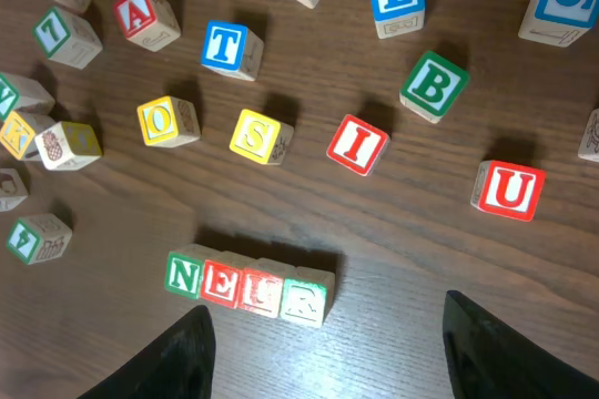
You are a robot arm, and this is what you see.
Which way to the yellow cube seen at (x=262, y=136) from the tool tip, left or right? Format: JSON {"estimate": "left"}
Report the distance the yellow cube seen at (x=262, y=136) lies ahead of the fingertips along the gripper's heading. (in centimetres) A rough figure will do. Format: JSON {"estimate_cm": 16}
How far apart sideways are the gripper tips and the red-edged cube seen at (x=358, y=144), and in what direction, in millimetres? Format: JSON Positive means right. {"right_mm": 25}
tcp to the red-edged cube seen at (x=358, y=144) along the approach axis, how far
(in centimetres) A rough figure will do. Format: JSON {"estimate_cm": 15}
